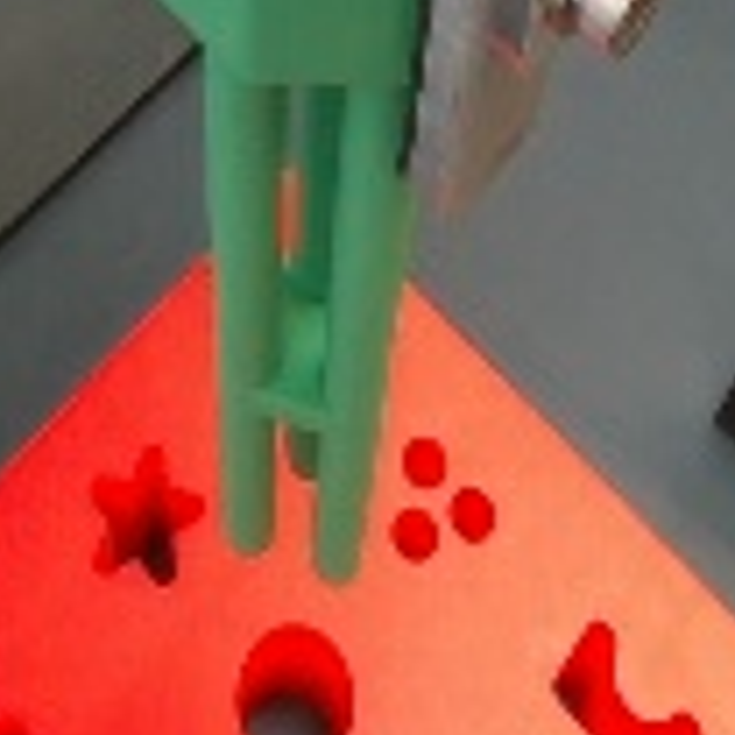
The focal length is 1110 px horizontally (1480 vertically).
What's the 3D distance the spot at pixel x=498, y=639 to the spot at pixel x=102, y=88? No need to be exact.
The spot at pixel x=498, y=639 and the spot at pixel x=102, y=88 are 245 millimetres apart.
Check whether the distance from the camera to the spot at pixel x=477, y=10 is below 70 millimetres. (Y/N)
N
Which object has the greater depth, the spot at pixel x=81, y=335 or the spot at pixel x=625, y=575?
Looking at the spot at pixel x=81, y=335 and the spot at pixel x=625, y=575, the one further back is the spot at pixel x=81, y=335.
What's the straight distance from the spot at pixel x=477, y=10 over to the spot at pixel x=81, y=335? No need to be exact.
Measured point to point, the spot at pixel x=477, y=10 and the spot at pixel x=81, y=335 are 342 millimetres apart.
